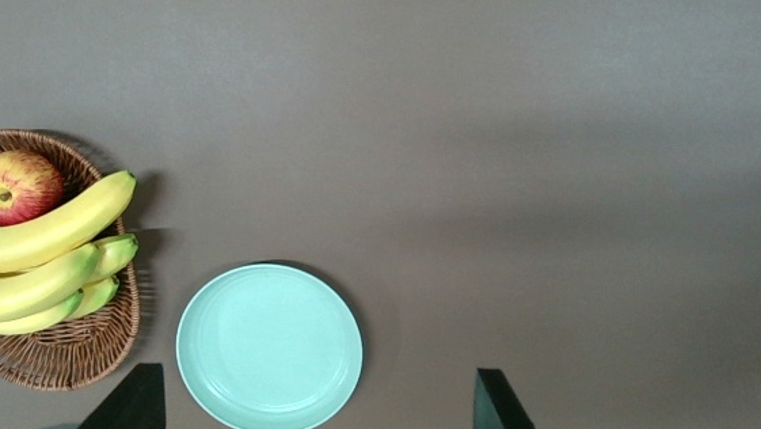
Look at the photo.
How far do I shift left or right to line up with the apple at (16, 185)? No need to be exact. Maybe 30 cm to the left.
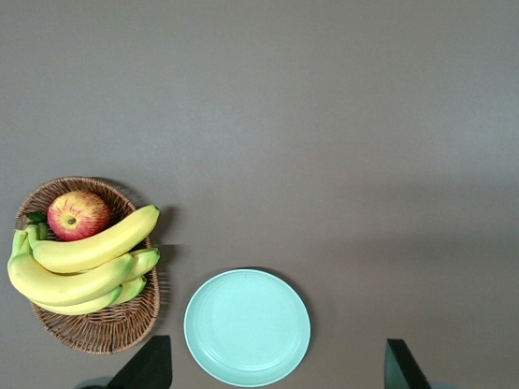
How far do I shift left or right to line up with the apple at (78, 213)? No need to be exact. Maybe 30 cm to the left.
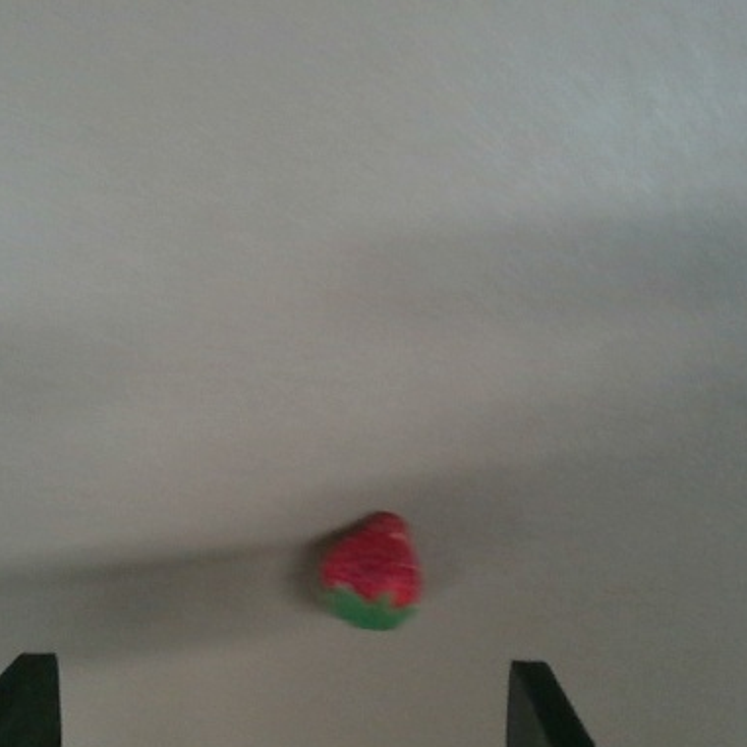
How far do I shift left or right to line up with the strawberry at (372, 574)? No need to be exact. Maybe 2 cm to the right.
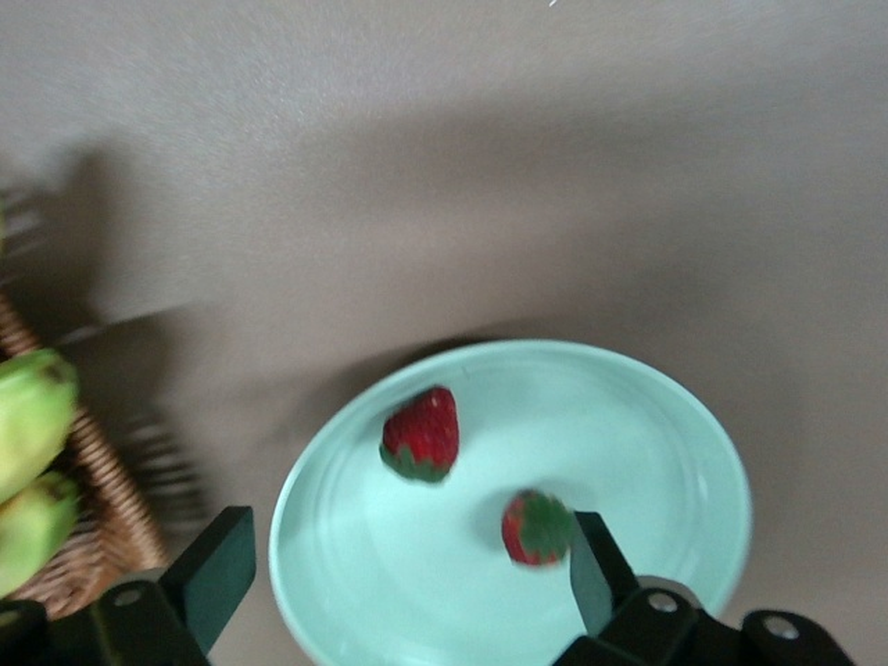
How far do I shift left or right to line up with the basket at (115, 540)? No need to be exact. Maybe 13 cm to the left.
